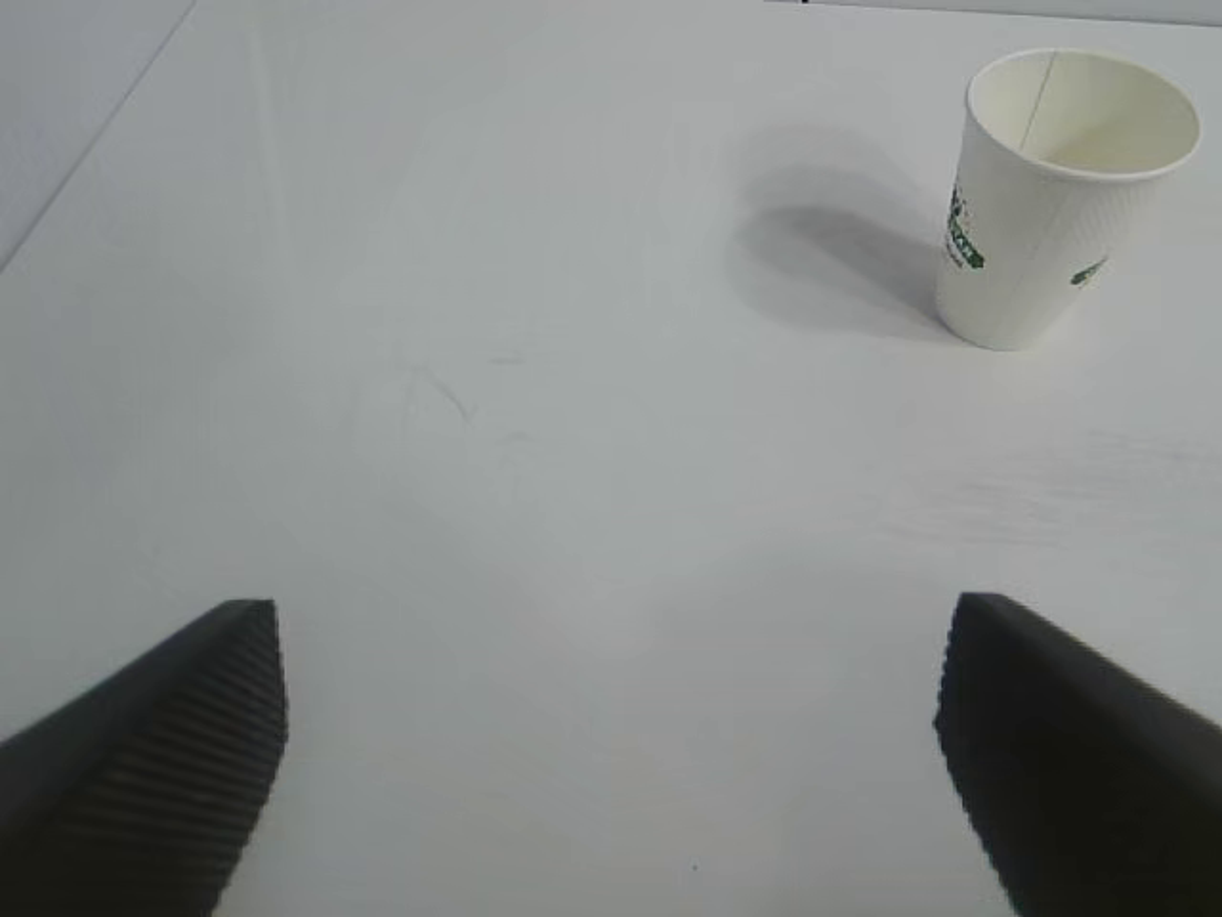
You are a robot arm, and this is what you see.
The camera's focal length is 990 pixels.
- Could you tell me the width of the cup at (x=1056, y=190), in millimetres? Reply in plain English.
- A gripper closing on the cup at (x=1056, y=190) needs an opening of about 77 mm.
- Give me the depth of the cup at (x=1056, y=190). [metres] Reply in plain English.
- The cup at (x=1056, y=190) appears at a camera distance of 0.395 m.
